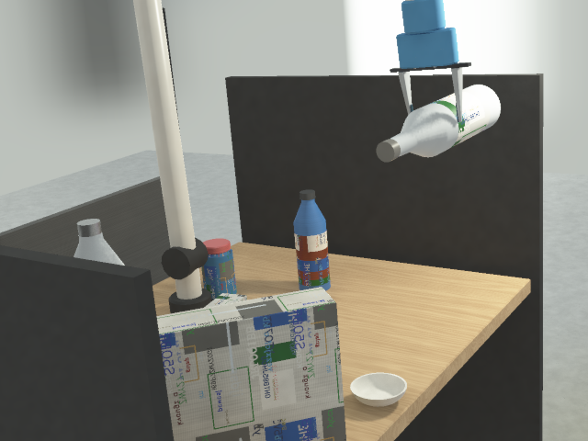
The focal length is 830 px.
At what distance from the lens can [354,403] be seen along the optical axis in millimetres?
1203

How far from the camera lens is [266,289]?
1669 mm

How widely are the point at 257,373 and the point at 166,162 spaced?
23.06 inches

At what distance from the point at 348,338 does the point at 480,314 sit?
0.24 m

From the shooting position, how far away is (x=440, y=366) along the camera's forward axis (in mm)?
1293

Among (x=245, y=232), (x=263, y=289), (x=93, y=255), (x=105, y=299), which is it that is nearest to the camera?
(x=105, y=299)

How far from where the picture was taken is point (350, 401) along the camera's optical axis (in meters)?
1.21

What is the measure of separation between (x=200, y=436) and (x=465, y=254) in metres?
0.85

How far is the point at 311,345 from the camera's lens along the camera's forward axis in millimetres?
1021

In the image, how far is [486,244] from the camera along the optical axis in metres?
1.67

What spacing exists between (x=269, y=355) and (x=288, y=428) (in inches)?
4.12

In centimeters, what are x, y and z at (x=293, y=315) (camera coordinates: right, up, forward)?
(-0.1, -11.5, 100.4)

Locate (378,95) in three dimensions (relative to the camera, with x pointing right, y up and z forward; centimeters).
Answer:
(17.4, 25.6, 170.6)

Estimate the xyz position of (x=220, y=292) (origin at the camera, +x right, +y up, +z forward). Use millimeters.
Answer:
(-142, -140, 1620)

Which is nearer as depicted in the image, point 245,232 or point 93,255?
point 93,255

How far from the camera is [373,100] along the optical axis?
171.6cm

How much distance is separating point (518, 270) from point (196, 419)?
864 millimetres

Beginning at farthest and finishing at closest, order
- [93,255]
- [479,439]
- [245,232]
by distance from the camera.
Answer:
[245,232], [479,439], [93,255]

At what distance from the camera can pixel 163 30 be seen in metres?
1.44

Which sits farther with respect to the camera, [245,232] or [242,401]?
[245,232]

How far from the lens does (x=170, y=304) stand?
1.56 meters

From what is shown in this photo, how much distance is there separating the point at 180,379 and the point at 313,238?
0.66 meters
